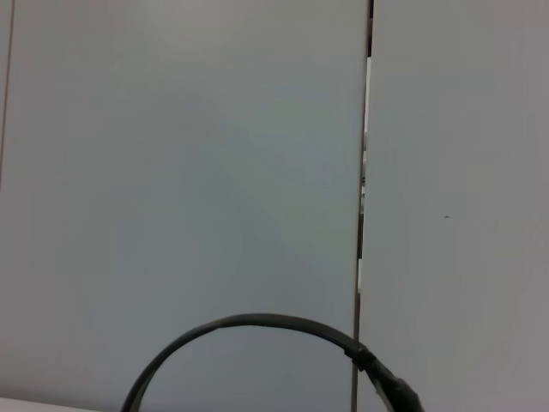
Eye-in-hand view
What distance is the spot at column 256, row 323 from the camera at?
~502 millimeters
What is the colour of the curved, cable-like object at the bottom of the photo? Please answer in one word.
Black
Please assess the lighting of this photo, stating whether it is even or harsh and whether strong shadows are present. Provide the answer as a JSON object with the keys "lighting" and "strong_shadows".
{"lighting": "even", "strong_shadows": false}
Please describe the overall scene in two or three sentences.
The view is filled mostly by plain, flat, pale grey panels, with a narrow vertical gap between two of them on the right side. A dark, curved object resembling a cable arches across the lower part of the view. A small dark mark is visible on the right-hand panel.
